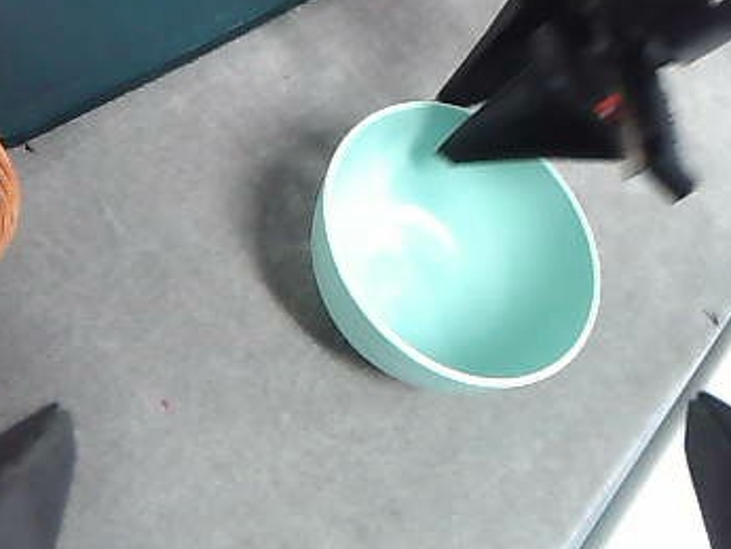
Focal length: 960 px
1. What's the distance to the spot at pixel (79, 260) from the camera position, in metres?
Depth: 0.354 metres.
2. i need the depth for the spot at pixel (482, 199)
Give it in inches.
16.3 inches or so.
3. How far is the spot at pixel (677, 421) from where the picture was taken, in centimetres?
Somewhere near 44.8 centimetres.
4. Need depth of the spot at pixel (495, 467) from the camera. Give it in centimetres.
It's roughly 39.5 centimetres from the lens.
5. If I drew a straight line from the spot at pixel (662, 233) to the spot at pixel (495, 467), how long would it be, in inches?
Best guess: 6.7 inches.
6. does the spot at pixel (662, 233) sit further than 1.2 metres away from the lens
No
